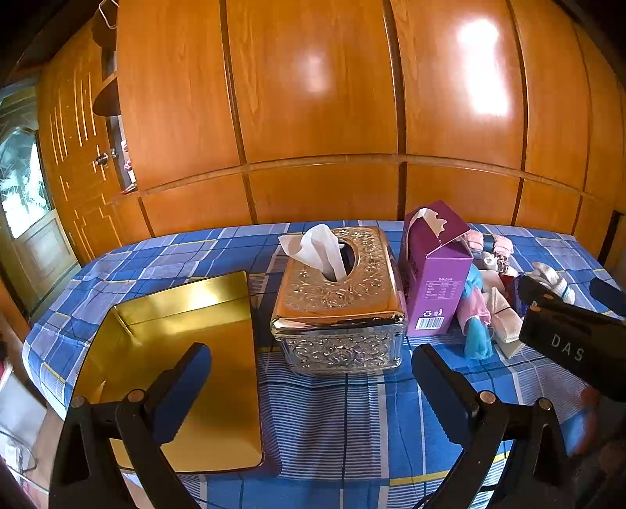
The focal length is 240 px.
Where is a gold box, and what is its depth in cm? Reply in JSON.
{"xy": [144, 334], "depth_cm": 32.9}
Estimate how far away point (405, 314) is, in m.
0.187
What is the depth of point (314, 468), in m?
0.165
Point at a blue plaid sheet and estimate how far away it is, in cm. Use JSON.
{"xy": [364, 442], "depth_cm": 17.9}
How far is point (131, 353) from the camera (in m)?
0.298
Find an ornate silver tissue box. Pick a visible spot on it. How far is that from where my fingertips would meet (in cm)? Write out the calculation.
Where the fingertips would meet: at (310, 335), depth ≈ 13.1 cm
Ornate silver tissue box: at (348, 325), depth ≈ 18.9 cm
Ahead = object depth - fingertip depth = 18.9 - 13.1 = 5.8 cm
Right of the fingertips ≈ 3.1 cm
Down from the fingertips ≈ 0.8 cm
Distance = √(ahead² + right² + down²) = √(5.8² + 3.1² + 0.8²) = 6.6 cm
